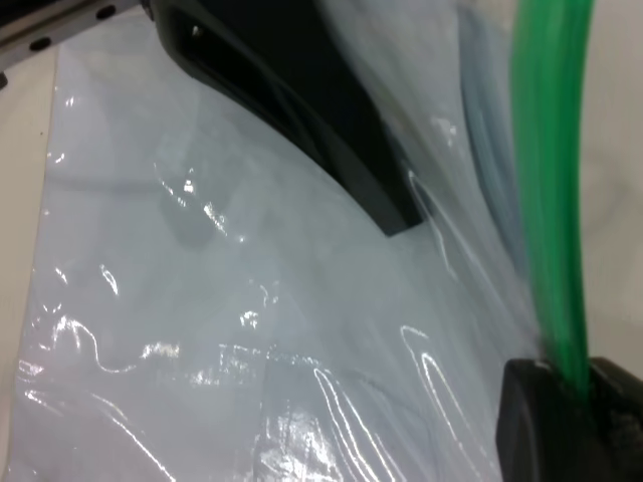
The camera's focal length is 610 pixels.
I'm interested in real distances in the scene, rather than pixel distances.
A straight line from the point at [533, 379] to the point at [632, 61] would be 18.0cm long.
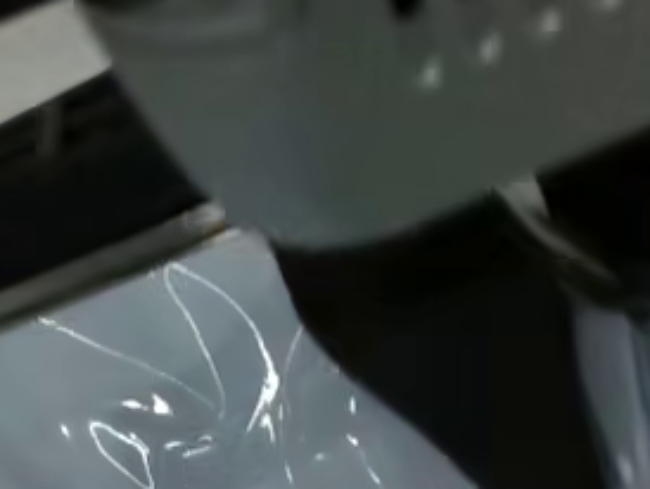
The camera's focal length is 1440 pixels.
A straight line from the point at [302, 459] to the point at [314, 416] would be 0.8cm long.
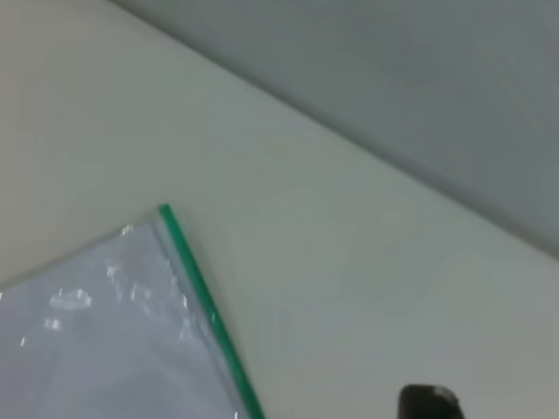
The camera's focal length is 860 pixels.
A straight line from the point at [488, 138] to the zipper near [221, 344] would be 25.7cm long.
